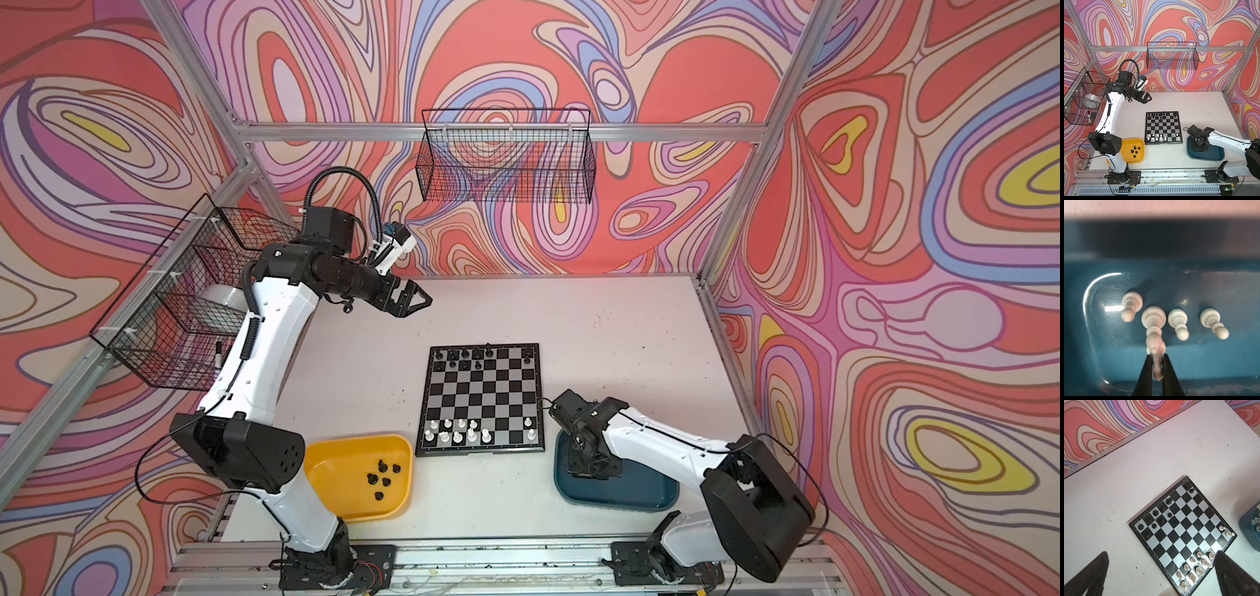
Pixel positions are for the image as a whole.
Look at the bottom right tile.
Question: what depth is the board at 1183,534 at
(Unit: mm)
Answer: 383 mm

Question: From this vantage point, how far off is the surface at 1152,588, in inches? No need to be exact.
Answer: 14 in

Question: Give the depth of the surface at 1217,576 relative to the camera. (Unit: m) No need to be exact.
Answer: 0.09 m

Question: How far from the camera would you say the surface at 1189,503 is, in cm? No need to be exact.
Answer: 41 cm

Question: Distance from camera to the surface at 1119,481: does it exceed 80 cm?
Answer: no

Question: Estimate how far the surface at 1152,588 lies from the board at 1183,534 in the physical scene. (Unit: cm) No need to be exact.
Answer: 18 cm

